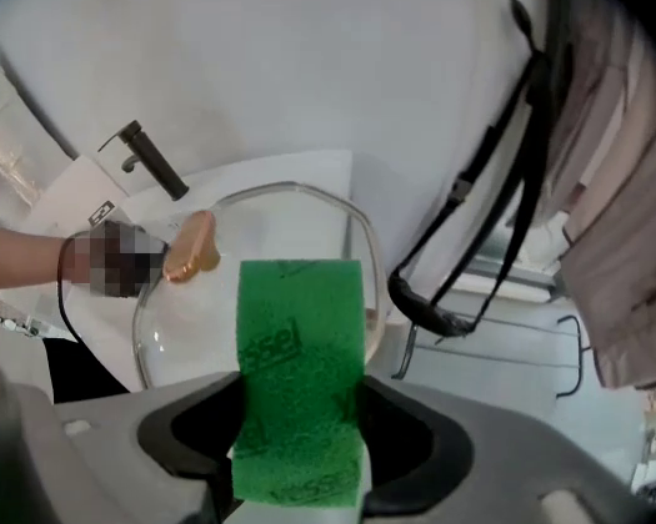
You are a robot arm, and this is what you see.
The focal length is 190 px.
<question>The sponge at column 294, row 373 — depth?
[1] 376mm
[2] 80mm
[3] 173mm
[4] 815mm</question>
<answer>2</answer>
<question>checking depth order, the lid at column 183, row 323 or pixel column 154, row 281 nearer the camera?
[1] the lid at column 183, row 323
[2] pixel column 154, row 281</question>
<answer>1</answer>
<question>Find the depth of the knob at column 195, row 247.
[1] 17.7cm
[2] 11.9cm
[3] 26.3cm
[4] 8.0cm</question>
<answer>2</answer>
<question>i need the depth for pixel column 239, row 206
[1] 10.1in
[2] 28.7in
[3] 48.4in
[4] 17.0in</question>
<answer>1</answer>
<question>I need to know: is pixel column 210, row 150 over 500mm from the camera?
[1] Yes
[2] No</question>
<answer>2</answer>
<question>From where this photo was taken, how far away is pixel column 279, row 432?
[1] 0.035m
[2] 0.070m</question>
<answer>2</answer>
